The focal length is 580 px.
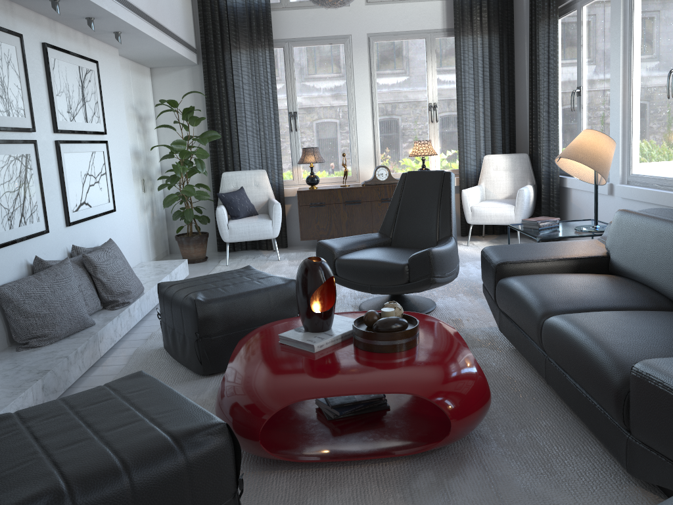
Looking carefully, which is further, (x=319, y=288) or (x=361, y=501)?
(x=319, y=288)

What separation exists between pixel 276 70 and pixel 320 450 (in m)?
4.58

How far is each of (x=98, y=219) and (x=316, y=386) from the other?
2780mm

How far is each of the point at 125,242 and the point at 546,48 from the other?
3926mm

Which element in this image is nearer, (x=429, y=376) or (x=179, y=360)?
(x=429, y=376)

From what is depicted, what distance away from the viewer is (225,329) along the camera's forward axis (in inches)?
107

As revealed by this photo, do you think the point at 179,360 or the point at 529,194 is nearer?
the point at 179,360

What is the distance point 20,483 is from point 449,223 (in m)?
2.80

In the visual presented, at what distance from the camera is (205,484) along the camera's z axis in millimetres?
1391

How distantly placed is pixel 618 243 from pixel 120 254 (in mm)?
2864

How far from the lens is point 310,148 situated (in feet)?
18.1

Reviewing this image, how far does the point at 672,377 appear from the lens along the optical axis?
143 centimetres

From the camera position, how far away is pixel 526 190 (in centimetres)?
517

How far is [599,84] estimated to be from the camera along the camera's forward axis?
180 inches

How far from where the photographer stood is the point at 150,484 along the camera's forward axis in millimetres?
1295

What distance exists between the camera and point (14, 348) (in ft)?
9.28

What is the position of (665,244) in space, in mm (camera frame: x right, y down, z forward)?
(1381, 66, 2445)

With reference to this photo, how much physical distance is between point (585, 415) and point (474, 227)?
412 cm

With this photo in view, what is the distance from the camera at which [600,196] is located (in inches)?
179

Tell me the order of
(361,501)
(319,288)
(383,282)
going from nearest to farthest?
1. (361,501)
2. (319,288)
3. (383,282)

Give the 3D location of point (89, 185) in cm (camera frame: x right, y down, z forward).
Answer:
(-165, -29, 389)

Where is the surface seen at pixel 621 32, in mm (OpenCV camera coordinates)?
(1994, -1375, 4076)

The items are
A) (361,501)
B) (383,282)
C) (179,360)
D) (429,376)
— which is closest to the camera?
(361,501)
